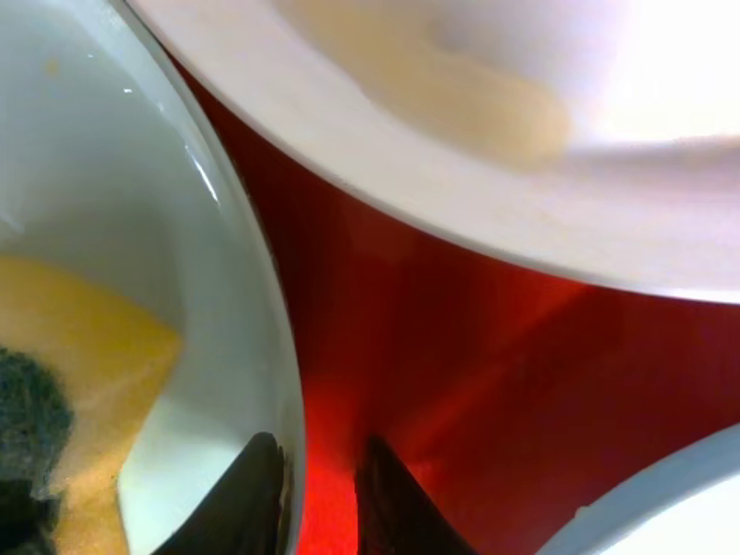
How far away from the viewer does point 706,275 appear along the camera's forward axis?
0.067 m

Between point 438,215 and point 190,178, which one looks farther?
point 190,178

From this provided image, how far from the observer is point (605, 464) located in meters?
0.089

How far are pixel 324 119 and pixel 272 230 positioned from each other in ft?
0.087

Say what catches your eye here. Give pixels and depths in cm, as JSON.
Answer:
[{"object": "tray", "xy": [475, 403], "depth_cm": 9.2}]

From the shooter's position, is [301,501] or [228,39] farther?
[301,501]

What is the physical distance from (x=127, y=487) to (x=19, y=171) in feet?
0.244

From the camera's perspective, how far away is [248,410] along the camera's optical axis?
0.322 ft

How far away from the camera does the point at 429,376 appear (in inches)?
3.64

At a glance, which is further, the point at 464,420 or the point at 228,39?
the point at 464,420

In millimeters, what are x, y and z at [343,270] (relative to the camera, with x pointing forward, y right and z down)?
(90, -5, -1)

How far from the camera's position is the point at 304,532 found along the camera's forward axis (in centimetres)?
10.6

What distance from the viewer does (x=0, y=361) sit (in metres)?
0.072

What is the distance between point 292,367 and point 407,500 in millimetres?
35

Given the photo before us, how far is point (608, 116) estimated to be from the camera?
7.5 centimetres

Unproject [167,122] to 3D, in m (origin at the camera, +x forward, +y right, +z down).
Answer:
(0.087, -0.037, -0.028)

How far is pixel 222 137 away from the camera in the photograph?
8.7cm
